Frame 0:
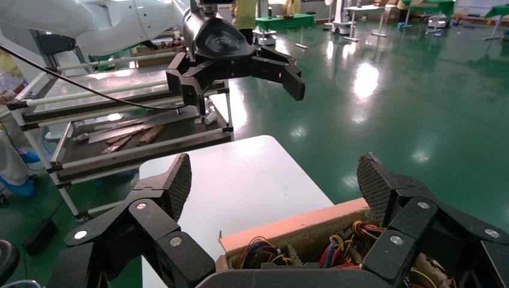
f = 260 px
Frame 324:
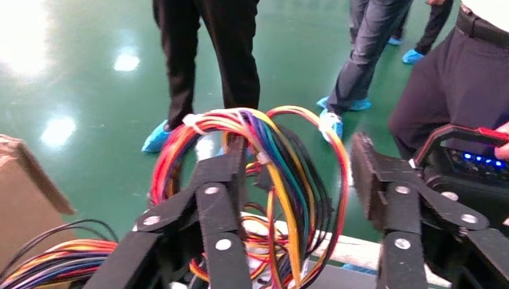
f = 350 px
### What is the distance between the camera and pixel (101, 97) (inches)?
Looks like 76.9 inches.

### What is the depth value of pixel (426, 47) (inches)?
Looks like 86.3 inches.

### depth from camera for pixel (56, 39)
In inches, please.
The camera is 92.1 inches from pixel (56, 39).

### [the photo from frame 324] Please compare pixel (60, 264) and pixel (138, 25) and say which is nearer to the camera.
Pixel (60, 264), it seems.

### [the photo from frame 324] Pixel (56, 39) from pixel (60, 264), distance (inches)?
Approximately 100.0 inches.

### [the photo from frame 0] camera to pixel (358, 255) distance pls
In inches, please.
Depth: 16.2 inches.

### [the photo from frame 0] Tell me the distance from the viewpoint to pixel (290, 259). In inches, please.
It's roughly 15.9 inches from the lens.

